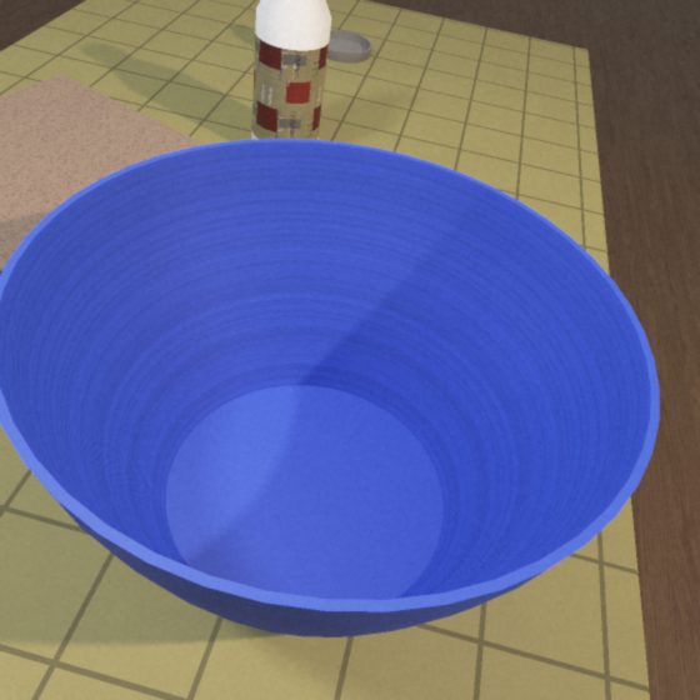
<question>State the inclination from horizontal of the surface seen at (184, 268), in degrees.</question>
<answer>70</answer>
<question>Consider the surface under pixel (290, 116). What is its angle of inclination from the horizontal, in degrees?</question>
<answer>90</answer>
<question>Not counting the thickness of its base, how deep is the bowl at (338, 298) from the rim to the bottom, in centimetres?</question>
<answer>13.0</answer>
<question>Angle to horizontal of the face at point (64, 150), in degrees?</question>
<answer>0</answer>
